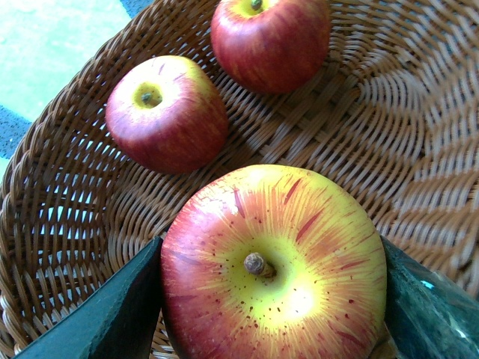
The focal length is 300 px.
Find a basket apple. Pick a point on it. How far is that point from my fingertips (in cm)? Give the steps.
Where the fingertips would meet: pixel (265, 245), depth ≈ 10.2 cm
Basket apple: pixel (273, 261), depth ≈ 8.0 cm
Forward = object depth - fingertip depth = 8.0 - 10.2 = -2.2 cm
Right of the fingertips ≈ 0.0 cm
Down from the fingertips ≈ 0.0 cm
Distance = √(forward² + right² + down²) = √((-2.2)² + 0.0² + 0.0²) = 2.2 cm
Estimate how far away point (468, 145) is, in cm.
16.7
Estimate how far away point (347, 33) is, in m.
0.23
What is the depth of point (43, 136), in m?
0.18
